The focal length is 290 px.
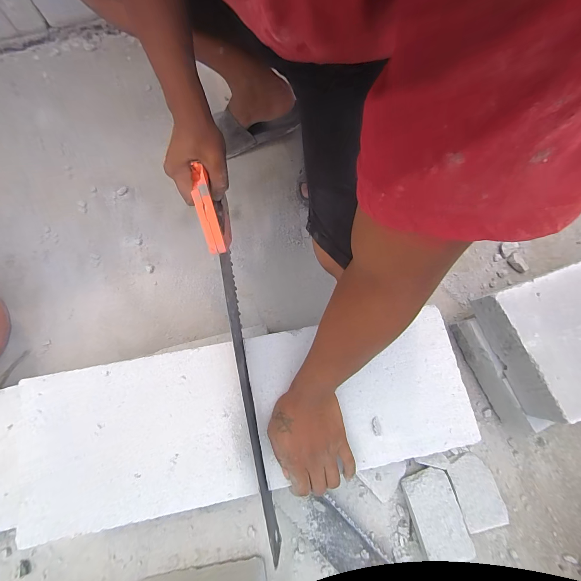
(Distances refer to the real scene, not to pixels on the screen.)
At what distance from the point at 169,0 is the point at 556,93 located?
0.376 metres

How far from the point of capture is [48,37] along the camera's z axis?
2.368ft

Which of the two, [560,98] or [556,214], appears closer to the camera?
[560,98]

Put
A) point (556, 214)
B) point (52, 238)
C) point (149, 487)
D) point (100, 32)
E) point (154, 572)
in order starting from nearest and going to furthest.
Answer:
point (556, 214), point (149, 487), point (154, 572), point (52, 238), point (100, 32)

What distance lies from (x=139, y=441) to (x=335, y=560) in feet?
1.218

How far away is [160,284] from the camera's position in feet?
1.915

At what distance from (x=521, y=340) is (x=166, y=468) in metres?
0.521

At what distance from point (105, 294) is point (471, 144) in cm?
64.9

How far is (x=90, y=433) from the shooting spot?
0.370 metres

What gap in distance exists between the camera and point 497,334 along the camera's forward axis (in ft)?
1.498

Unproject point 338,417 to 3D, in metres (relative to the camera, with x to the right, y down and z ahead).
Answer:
(0.062, 0.163, 0.367)

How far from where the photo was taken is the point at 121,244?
60.3 cm

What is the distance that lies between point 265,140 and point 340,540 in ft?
2.583

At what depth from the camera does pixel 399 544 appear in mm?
486

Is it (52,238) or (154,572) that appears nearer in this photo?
(154,572)

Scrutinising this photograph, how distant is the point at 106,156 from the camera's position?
0.653 meters

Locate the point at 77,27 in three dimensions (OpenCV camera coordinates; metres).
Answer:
(-0.542, -0.669, 0.727)

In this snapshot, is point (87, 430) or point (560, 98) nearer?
point (560, 98)

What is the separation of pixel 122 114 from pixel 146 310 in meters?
0.488

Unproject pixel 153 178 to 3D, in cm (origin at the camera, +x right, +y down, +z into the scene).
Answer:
(-30.6, -24.9, 63.8)

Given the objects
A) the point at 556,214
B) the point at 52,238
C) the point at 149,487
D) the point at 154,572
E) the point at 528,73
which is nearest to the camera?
the point at 528,73

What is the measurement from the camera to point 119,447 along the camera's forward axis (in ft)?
1.209

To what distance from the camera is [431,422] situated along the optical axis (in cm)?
39.3
